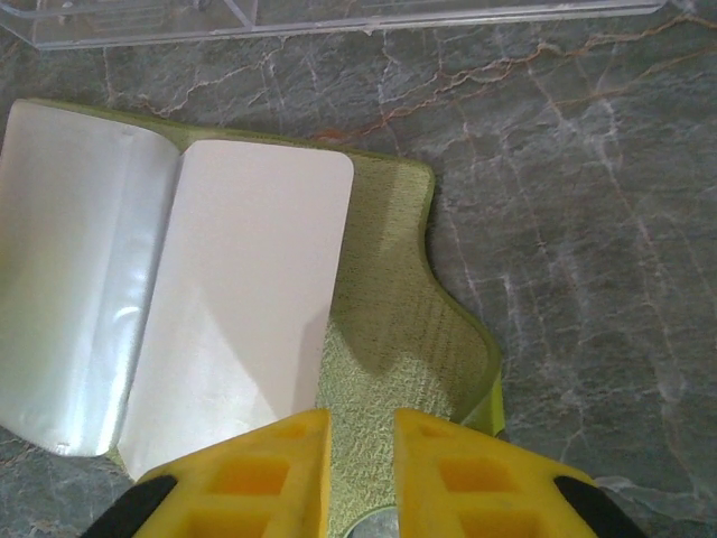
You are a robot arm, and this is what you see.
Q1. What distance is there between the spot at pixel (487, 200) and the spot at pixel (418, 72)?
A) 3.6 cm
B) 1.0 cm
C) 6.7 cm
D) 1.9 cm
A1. A

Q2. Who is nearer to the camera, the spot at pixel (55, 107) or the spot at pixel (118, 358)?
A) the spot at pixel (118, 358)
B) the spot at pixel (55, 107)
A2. A

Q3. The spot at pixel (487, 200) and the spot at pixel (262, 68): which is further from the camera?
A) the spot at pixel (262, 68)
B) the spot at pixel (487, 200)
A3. A

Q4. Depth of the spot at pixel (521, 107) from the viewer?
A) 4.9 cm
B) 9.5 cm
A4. B

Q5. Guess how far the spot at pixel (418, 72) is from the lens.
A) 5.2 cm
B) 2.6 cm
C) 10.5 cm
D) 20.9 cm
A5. C

